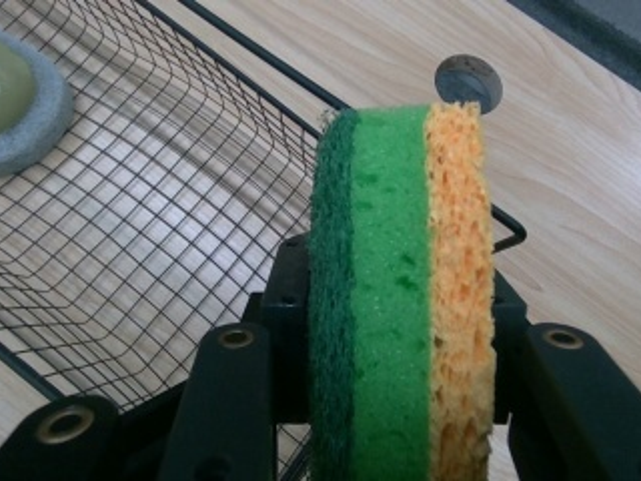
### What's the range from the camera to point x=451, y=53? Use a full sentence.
Point x=451, y=53 has a depth from the camera of 0.303 meters.

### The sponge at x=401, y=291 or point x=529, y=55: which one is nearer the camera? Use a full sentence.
The sponge at x=401, y=291 and point x=529, y=55 differ in depth, and the closer of them is the sponge at x=401, y=291.

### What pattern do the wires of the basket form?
grid

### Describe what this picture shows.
A black gripper holds a layered green and orange sponge above a black wire basket on a light wood-grain surface, with a rounded blue-grey and green object at the left edge.

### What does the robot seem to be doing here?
moving a held sponge

